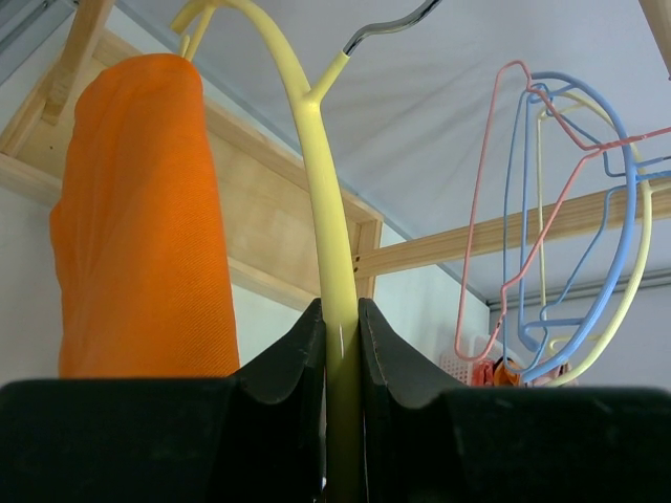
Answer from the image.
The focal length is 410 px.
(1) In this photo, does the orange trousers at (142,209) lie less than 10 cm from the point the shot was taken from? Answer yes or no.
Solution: No.
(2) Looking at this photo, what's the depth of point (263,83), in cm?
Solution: 70.3 cm.
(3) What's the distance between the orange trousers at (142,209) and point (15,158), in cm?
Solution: 36.9 cm.
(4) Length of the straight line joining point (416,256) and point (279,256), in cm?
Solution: 22.8 cm.
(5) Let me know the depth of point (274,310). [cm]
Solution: 66.1 cm.
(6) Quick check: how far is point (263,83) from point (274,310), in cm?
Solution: 38.9 cm.
